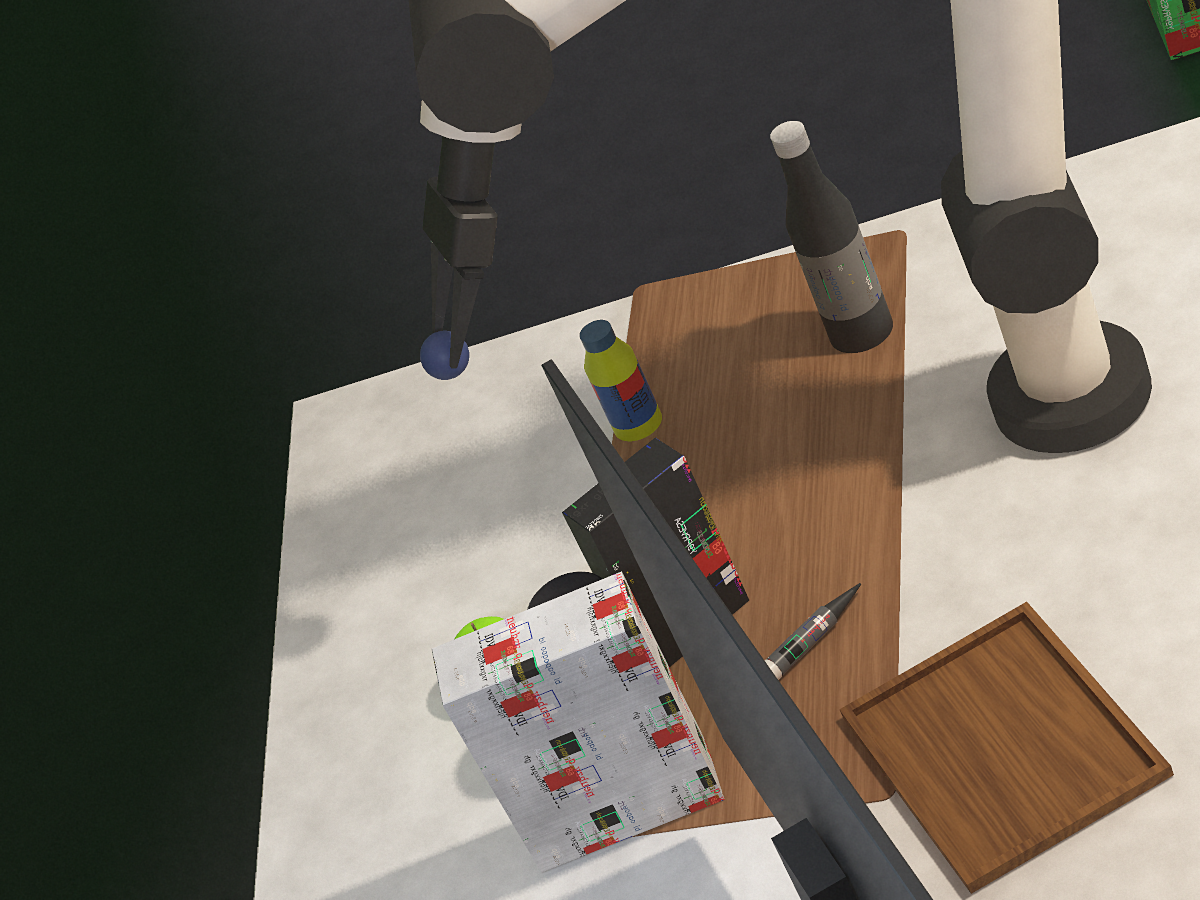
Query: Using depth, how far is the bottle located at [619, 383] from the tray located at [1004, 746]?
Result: Estimated: 0.54 m.
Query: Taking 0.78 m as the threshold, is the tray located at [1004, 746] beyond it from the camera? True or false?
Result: True.
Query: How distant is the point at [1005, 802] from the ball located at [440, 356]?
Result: My estimate is 0.56 m.
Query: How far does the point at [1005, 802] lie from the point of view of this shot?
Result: The camera is 1.82 m from the point at [1005, 802].
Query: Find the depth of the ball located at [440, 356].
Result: Around 1.98 m.
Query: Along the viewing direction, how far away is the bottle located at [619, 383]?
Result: Approximately 2.22 m.
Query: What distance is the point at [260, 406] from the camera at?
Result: Around 3.84 m.
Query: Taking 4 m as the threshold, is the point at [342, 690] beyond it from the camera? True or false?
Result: False.
